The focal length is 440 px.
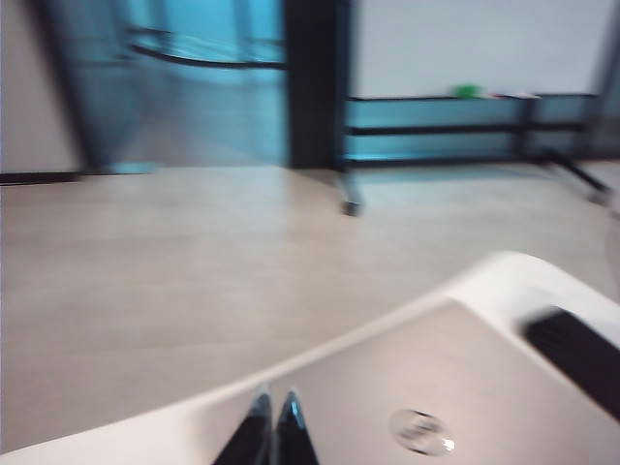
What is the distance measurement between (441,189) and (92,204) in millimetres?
1750

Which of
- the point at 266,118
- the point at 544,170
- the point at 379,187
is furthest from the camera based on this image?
the point at 266,118

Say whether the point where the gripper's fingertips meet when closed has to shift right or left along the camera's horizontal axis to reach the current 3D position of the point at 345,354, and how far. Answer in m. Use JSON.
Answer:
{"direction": "right", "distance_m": 0.037}

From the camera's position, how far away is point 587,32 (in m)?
2.015

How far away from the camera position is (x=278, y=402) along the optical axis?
0.409 metres

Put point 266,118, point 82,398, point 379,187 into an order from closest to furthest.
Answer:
point 82,398 → point 379,187 → point 266,118

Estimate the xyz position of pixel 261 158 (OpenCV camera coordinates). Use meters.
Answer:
(-0.342, -0.451, 2.626)

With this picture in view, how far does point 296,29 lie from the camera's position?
210.3cm

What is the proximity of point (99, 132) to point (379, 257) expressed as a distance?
1.659 metres

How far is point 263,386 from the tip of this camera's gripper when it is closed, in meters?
0.348

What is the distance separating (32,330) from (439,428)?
1471mm

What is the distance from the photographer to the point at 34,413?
1181mm

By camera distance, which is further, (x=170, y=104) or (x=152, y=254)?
(x=170, y=104)

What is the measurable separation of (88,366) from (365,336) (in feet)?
3.777

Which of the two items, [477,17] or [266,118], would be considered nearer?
[477,17]

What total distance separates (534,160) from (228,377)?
7.020 ft

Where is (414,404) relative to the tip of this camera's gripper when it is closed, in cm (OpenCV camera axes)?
(9.8, 12.1, 31.6)

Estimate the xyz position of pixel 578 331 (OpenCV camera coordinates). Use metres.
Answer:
(0.299, 0.113, 0.508)

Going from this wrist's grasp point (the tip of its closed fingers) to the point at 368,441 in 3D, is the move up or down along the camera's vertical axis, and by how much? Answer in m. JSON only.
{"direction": "down", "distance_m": 0.140}

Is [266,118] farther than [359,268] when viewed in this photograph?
Yes

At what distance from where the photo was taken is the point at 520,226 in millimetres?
2036

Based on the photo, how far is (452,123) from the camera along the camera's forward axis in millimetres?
2268

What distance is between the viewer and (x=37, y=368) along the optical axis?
4.285ft

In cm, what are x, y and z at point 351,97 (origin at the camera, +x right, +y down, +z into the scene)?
(15.2, -63.0, 203.2)

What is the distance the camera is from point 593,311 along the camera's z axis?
553mm

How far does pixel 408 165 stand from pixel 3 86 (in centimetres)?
206.5

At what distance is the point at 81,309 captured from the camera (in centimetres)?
151.8
